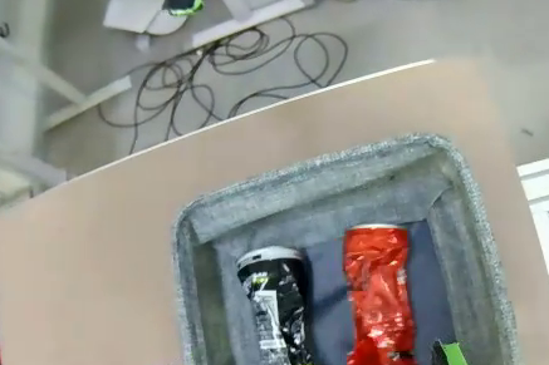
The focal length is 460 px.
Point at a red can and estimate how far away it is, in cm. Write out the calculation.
Pixel: (381, 306)
Endpoints: (352, 309), (410, 307)
Span in pixels = sqrt((410 - 352)^2 + (309 - 307)^2) = 58 px
Actual span: about 4.3 cm
Distance from the camera = focal length * actual span / span in pixels = 460 * 4.3 / 58 = 34.1 cm
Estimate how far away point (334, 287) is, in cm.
37.4
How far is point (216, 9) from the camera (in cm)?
157.5
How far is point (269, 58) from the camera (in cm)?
146.5
